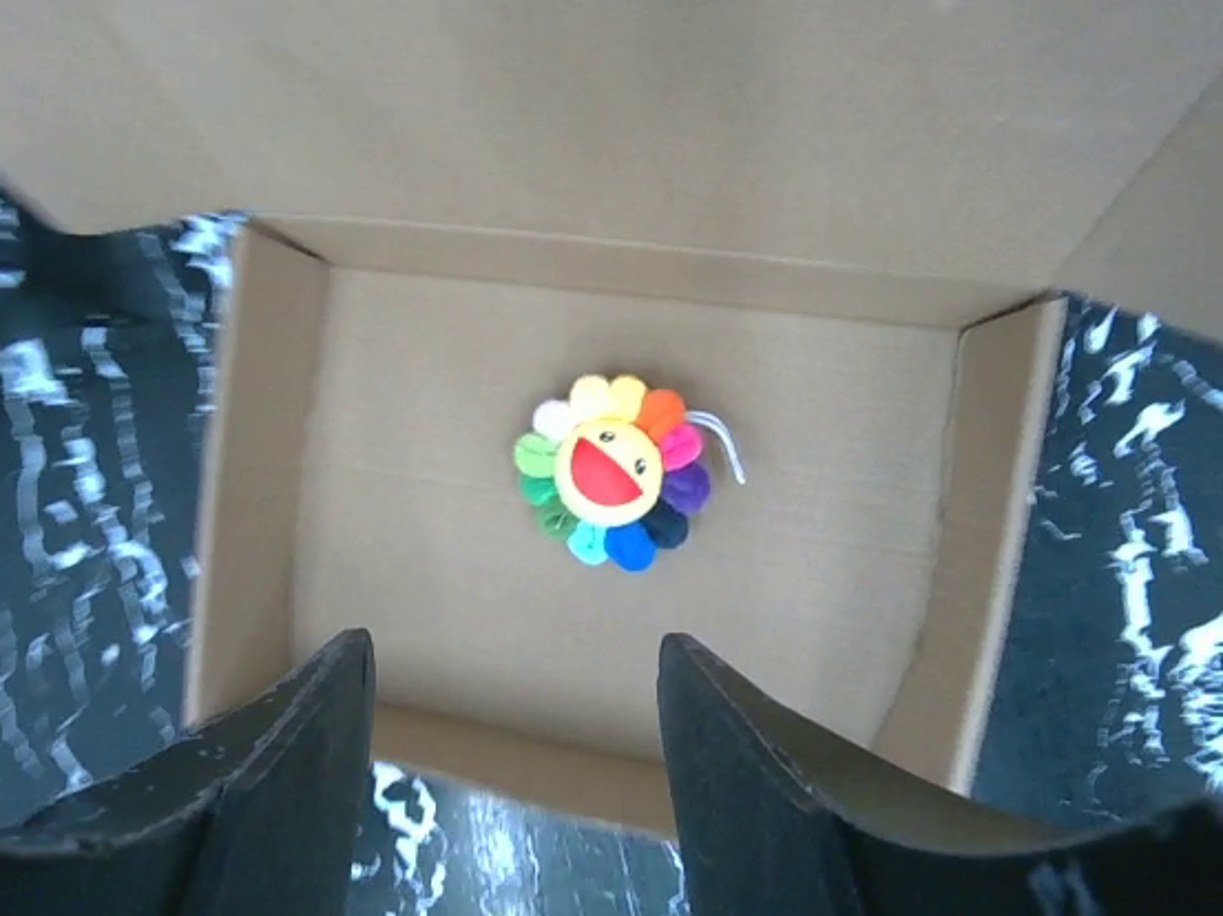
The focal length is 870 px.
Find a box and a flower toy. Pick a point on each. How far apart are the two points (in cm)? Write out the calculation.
Box: pixel (812, 215), depth ≈ 23.2 cm
Flower toy: pixel (615, 481), depth ≈ 31.3 cm
Difference in the image plane ≈ 8.0 cm
Depth difference = 31.3 − 23.2 = 8.1 cm
Total distance = √(difference in the image plane² + depth difference²) = √(8.0² + 8.1²) = 11.4 cm
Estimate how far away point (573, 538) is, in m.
0.328
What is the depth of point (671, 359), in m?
0.324
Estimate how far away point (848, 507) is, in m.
0.316
